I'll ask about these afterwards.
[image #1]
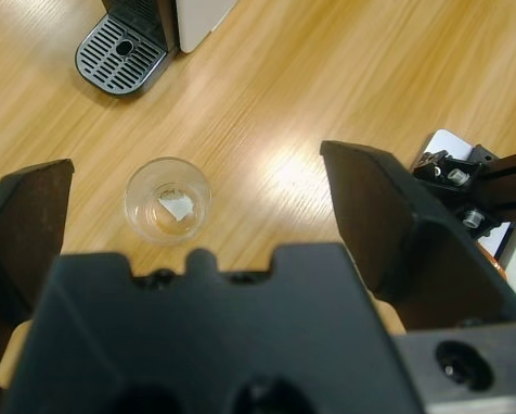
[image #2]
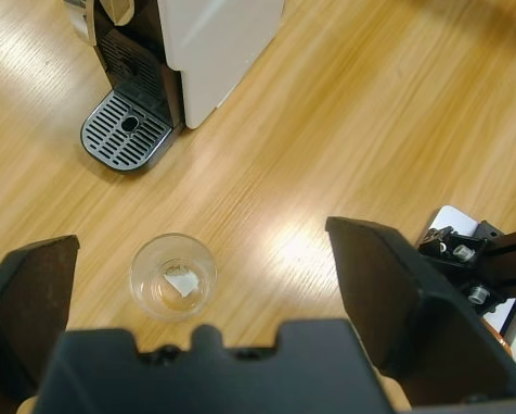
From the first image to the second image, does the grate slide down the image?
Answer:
yes
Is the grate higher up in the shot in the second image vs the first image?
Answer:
no
